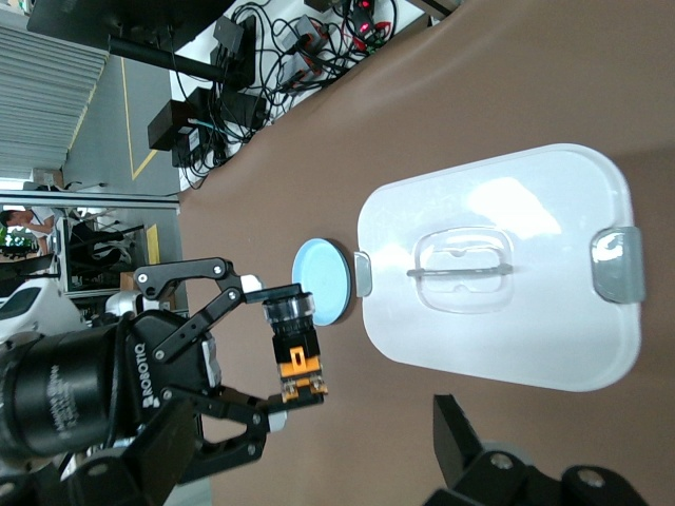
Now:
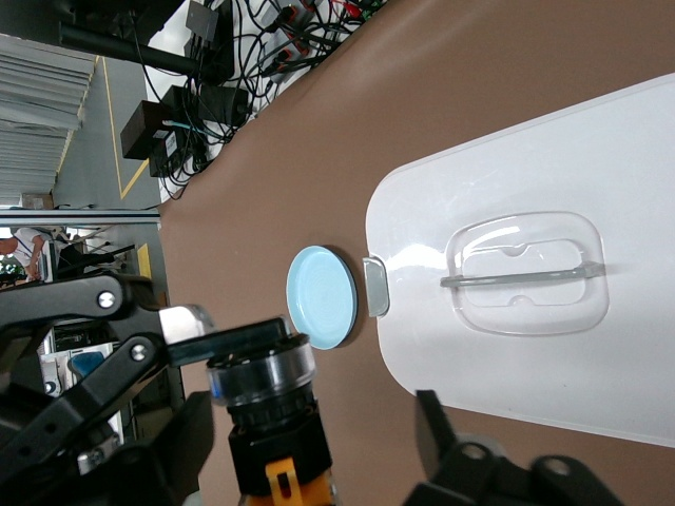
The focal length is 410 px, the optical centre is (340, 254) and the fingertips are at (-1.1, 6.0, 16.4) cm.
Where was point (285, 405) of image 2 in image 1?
[299, 324]
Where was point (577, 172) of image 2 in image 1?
[500, 202]
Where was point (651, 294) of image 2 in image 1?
[537, 287]
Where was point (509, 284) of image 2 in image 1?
[454, 276]
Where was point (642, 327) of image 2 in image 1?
[531, 308]
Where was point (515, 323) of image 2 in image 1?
[456, 304]
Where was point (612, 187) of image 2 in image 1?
[519, 214]
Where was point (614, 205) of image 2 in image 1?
[520, 226]
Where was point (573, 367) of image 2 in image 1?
[490, 335]
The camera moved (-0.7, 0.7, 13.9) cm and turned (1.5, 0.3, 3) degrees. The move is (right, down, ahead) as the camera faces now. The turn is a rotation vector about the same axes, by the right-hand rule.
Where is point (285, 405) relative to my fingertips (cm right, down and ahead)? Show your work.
Match in image 1: (299, 324)
Lens distortion: small
With the camera's turn undone = (299, 324) rotated by (-1.5, -0.3, -3) degrees = (301, 337)
Disparity in y = 337 - 405 = -68 px
Pixels from centre = 337 - 254 = 83 px
Depth = (focal length * move down - pixels from centre * move ahead) / disparity = (410 * 0.7 - 83 * 13.9) / (-68) = (287 - 1153.7) / (-68) = -866.7 / (-68) = 12.7 cm
Right of the camera = (x - centre x) * depth / focal length = (285 - 340) * 12.7 / 410 = -1.7 cm
Down from the camera = (y - centre y) * depth / focal length = (405 - 254) * 12.7 / 410 = 4.7 cm
From the fingertips = (right, down, depth) - fingertips = (-1.7, 4.7, 12.7) - (-1.1, 6.0, 16.4) = (-0.6, -1.3, -3.7) cm
Is that point where the fingertips would close? maybe
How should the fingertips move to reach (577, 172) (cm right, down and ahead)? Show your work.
Match in image 1: (500, 202)
Lens distortion: small
With the camera's turn undone = (500, 202) rotated by (-1.5, -0.3, -3) degrees = (494, 205)
Disparity in x = 494 - 577 = -83 px
Pixels from centre = 494 - 340 = 154 px
Depth = (focal length * move right - pixels from centre * move ahead) / disparity = (410 * (-0.7) - 154 * 13.9) / (-83) = (-287 - 2140.6) / (-83) = -2427.6 / (-83) = 29.2 cm
Right of the camera: about 17.1 cm
Down from the camera: about -6.0 cm
From the fingertips = (right, down, depth) - fingertips = (17.1, -6.0, 29.2) - (-1.1, 6.0, 16.4) = (18.2, -12.0, 12.8) cm
Is that point where the fingertips would close? no
